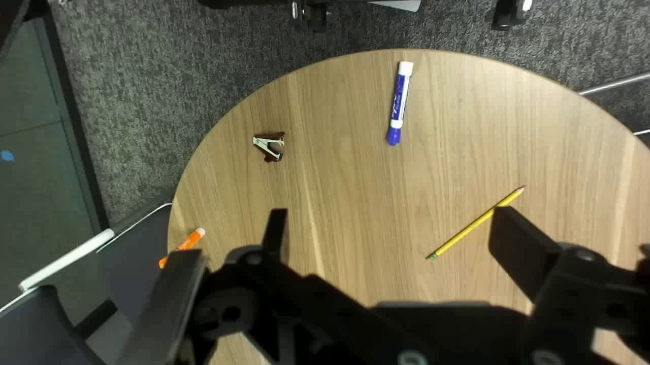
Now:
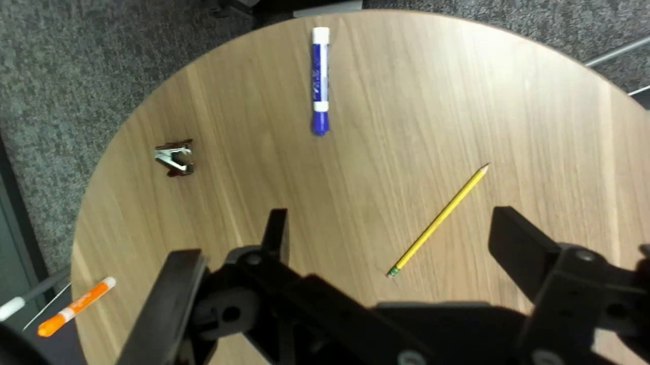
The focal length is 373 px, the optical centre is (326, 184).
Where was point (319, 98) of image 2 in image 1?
[396, 117]
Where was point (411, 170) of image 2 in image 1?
[460, 182]
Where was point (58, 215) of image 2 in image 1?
[115, 154]
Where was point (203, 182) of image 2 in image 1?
[288, 167]
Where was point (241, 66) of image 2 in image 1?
[334, 81]
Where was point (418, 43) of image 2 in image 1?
[485, 84]
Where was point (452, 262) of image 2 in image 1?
[480, 256]
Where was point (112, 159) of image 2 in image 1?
[216, 139]
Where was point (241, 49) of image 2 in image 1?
[337, 67]
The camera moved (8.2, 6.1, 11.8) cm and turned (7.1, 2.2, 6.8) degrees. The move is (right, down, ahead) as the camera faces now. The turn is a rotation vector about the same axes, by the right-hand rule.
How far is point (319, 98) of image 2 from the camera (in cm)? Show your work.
In image 1: (396, 117)
Lens distortion: small
Without the rotation = (396, 117) rotated by (-7.1, -2.2, -6.8) degrees = (375, 157)
Parallax in y = 157 - 98 = 59 px
Pixels from centre = 157 - 184 = -27 px
Depth = (focal length * move down - pixels from centre * move ahead) / parallax = (373 * 6.1 - (-27) * 11.8) / 59 = (2275.3 - (-318.6)) / 59 = 2593.9 / 59 = 44.0 cm
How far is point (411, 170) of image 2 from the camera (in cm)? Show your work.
In image 1: (460, 182)
Lens distortion: small
Without the rotation = (460, 182) rotated by (-7.1, -2.2, -6.8) degrees = (446, 213)
Parallax in y = 213 - 170 = 43 px
Pixels from centre = 213 - 184 = 29 px
Depth = (focal length * move down - pixels from centre * move ahead) / parallax = (373 * 6.1 - 29 * 11.8) / 43 = (2275.3 - 342.2) / 43 = 1933.1 / 43 = 45.0 cm
